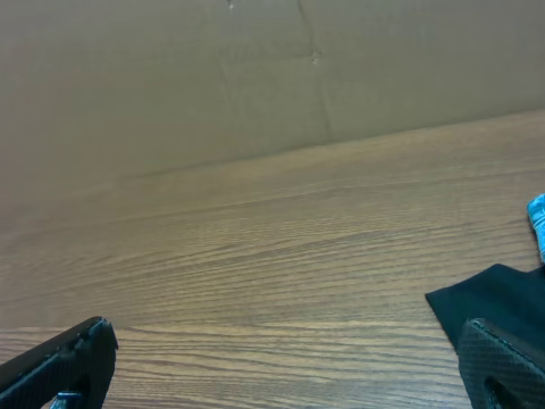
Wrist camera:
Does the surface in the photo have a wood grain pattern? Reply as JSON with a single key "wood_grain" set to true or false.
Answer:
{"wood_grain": true}
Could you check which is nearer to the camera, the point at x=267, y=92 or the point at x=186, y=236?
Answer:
The point at x=186, y=236.
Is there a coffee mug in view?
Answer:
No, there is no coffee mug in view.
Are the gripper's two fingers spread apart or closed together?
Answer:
Spread apart
